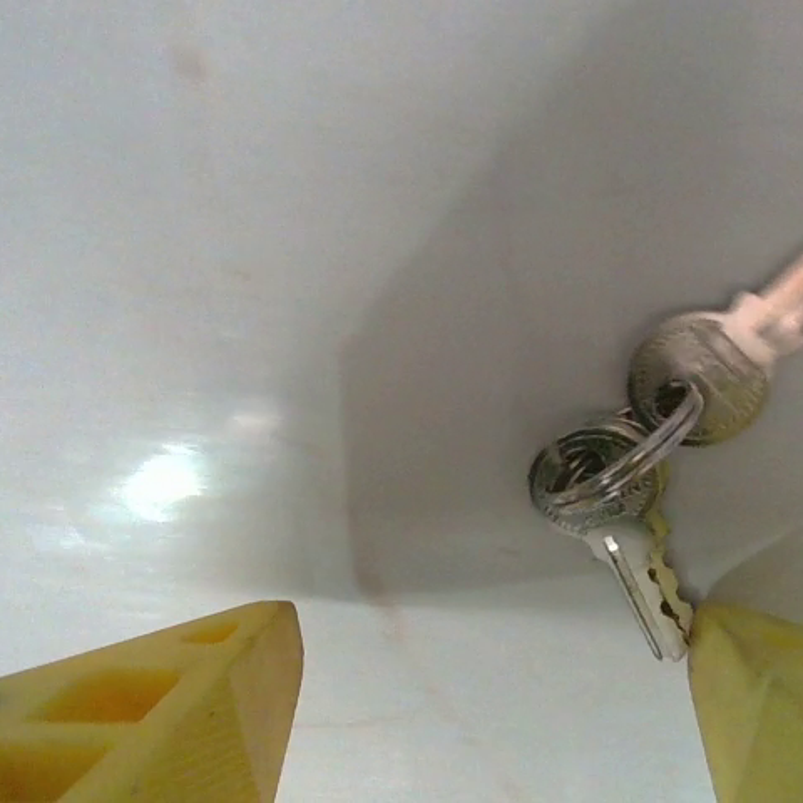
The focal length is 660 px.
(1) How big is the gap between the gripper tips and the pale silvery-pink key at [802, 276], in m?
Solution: Approximately 0.062 meters.
